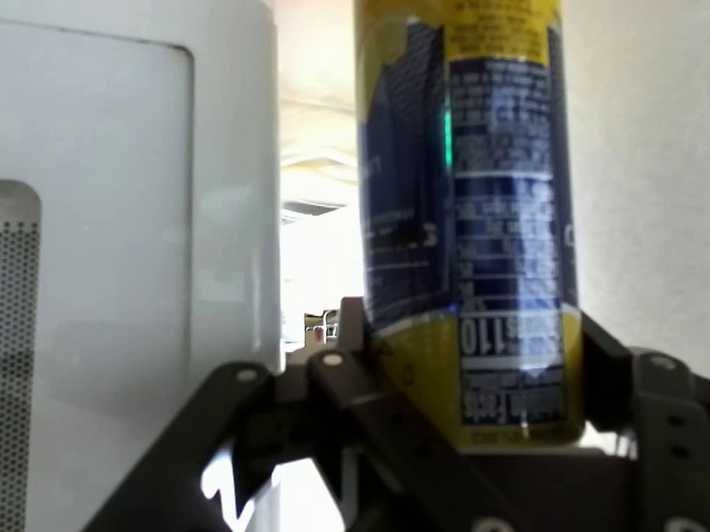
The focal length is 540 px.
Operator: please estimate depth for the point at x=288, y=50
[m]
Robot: 0.219m
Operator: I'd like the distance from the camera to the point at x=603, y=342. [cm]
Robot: 13.4cm
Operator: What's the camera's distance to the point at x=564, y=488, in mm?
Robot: 87mm
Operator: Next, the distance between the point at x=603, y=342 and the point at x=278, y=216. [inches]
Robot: 3.6in
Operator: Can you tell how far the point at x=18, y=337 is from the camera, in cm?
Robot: 13.4cm
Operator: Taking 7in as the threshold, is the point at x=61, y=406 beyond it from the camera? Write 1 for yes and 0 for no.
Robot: 0
